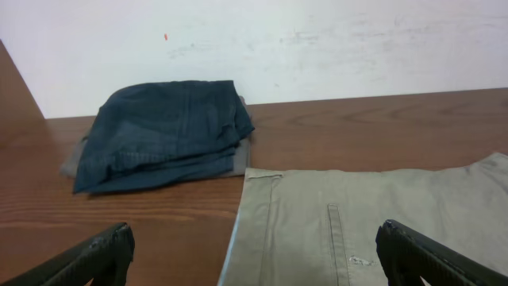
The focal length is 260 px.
(1) I'm trying to figure out the layout here. Is the grey garment at (313,213) on the left or the right of the cloth at (170,127) in the photo?
Solution: right
(2) Is the cloth at (170,127) down or up from the grey garment at (313,213), going by the image?
Solution: up
